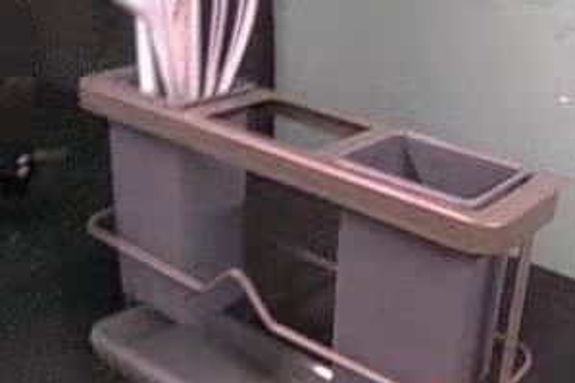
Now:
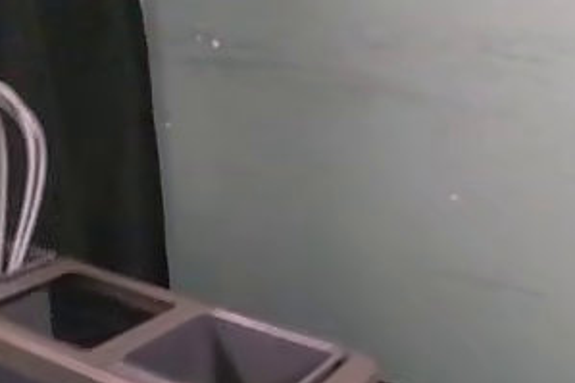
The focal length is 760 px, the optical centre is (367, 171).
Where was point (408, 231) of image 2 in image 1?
[514, 130]
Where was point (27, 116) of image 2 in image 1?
out of view
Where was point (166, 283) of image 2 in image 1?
hidden
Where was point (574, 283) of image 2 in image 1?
out of view
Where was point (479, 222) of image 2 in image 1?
out of view
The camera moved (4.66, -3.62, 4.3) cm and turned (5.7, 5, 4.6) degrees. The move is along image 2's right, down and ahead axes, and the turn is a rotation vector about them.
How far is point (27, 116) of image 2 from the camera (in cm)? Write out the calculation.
Match in image 1: out of view, so can't triangulate
Depth by eye: about 30.4 cm
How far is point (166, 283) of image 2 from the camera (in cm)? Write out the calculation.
Match in image 1: hidden, so can't triangulate
Depth by eye: about 104.3 cm
